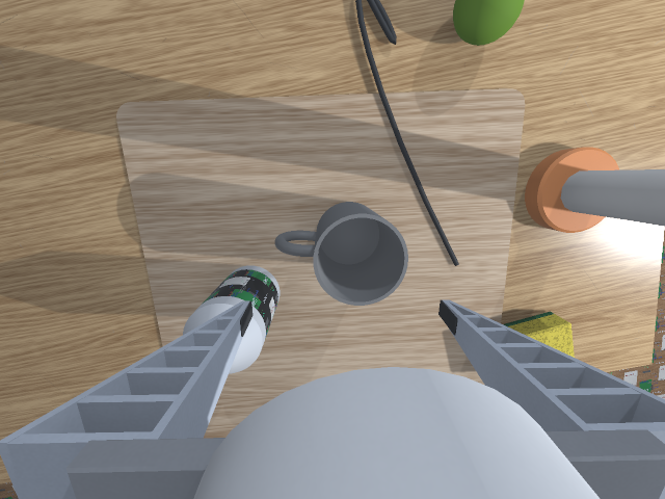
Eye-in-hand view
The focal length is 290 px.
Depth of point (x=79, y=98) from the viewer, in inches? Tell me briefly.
Point (x=79, y=98) lies at roughly 11.5 inches from the camera.
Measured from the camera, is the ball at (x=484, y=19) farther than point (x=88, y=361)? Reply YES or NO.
NO
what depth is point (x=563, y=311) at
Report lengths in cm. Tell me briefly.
Point (x=563, y=311) lies at roughly 36.8 centimetres from the camera.
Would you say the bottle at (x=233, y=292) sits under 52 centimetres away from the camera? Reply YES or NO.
YES
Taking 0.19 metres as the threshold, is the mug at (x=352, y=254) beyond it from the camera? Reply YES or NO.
YES
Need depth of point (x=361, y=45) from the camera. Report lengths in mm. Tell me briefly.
The depth of point (x=361, y=45) is 289 millimetres.
